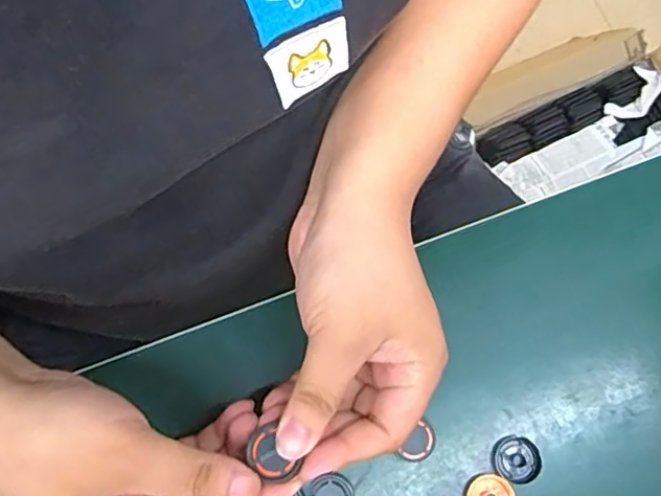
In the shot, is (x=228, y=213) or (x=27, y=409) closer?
(x=27, y=409)

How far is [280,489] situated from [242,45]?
0.612 ft

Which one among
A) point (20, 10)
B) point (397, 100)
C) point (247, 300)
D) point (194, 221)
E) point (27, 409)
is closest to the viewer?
point (20, 10)

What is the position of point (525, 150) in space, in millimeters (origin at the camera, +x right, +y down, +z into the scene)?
(341, -171, 1029)

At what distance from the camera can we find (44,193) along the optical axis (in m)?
0.25

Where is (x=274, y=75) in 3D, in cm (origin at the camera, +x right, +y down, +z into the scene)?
(-2.3, -7.1, 25.5)

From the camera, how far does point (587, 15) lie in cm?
129.4

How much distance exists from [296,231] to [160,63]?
104mm

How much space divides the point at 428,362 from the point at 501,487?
10.2 centimetres

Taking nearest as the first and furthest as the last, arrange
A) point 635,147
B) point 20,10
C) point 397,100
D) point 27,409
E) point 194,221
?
point 20,10
point 27,409
point 397,100
point 194,221
point 635,147

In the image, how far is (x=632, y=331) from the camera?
34.7cm

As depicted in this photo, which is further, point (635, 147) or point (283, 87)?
point (635, 147)

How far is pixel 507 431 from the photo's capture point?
1.093 feet

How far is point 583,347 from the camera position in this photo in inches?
13.59

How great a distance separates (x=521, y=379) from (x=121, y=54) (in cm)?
26.2

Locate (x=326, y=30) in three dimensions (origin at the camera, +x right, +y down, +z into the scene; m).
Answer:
(-0.001, -0.088, 0.248)

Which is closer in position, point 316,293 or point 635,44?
point 316,293

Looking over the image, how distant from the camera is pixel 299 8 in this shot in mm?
230

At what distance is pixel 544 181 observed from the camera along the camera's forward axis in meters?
0.98

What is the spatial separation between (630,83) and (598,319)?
858 millimetres

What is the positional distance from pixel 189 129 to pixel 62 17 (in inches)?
2.70

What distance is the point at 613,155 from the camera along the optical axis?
996mm

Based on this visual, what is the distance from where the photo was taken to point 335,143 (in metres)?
0.30
